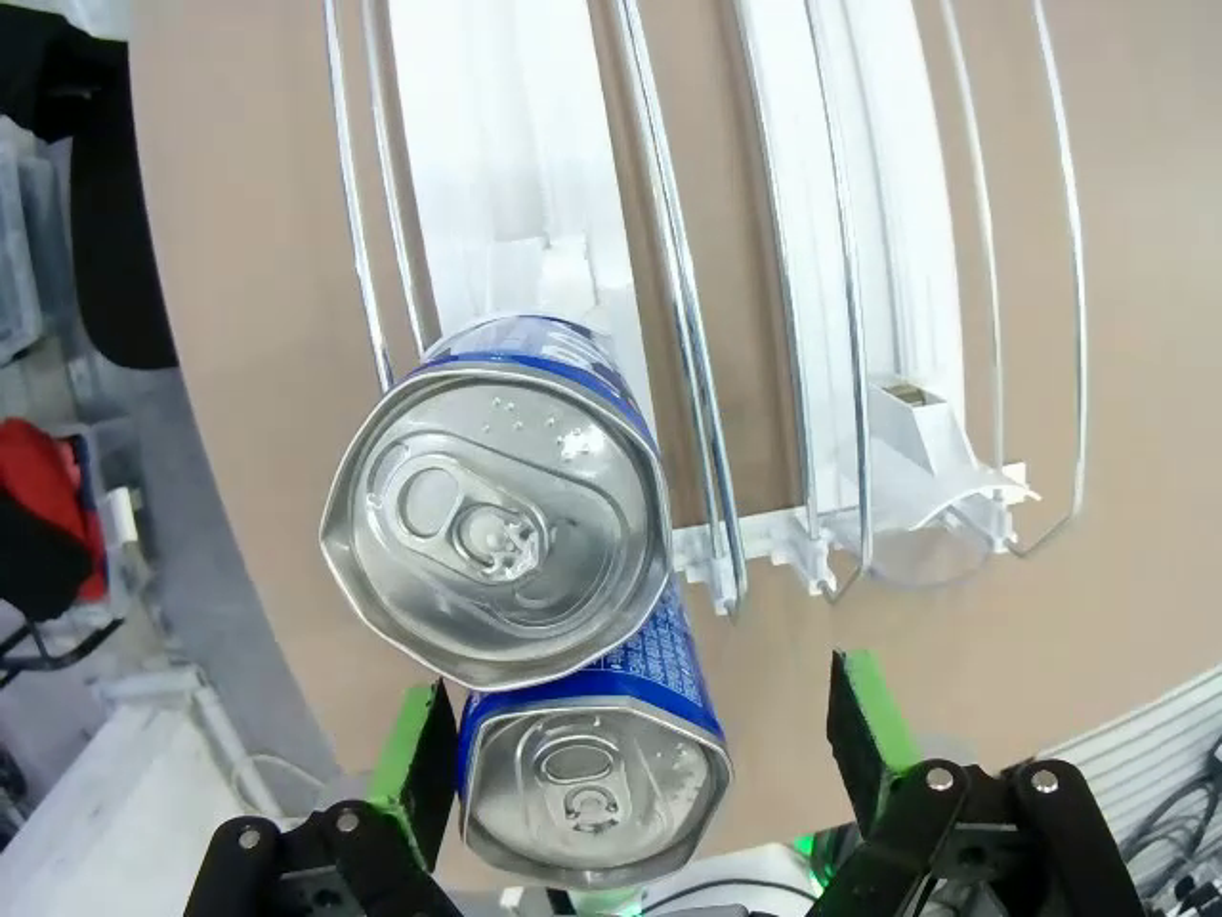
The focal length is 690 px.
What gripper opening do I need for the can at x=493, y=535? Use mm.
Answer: 52 mm
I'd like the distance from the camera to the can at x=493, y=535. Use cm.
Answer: 9.8 cm
